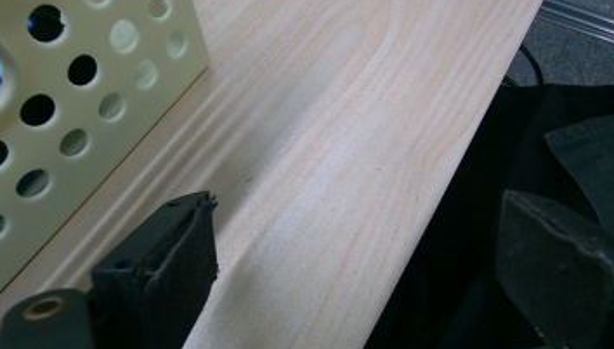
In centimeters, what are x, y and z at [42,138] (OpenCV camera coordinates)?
(-6.8, -0.9, 10.1)

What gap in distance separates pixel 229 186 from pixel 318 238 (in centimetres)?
3.5

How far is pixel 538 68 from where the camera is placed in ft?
2.792

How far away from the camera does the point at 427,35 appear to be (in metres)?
0.158

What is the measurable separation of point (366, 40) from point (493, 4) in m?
0.063

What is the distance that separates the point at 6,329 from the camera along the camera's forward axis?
0.056m

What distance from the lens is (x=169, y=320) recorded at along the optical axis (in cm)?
7.0

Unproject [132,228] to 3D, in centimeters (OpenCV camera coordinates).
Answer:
(-5.6, 1.7, 12.3)

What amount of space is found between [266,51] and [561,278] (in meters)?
0.130

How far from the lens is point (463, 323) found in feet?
0.608

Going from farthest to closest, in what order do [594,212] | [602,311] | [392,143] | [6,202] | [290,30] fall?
[594,212] > [290,30] > [392,143] > [6,202] > [602,311]

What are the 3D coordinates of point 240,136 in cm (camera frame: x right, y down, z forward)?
(-2.4, -1.4, 13.7)

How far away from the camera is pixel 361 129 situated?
137 mm

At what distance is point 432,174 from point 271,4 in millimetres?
104

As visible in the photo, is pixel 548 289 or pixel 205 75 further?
pixel 205 75

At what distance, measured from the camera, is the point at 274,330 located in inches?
4.19

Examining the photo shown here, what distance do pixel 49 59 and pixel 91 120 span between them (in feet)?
0.075

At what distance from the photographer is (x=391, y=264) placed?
11.4cm

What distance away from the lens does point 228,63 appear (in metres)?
0.154

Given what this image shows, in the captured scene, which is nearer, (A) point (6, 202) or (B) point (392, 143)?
(A) point (6, 202)

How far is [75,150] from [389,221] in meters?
0.098

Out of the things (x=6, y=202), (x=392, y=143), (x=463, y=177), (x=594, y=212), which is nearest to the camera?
(x=6, y=202)
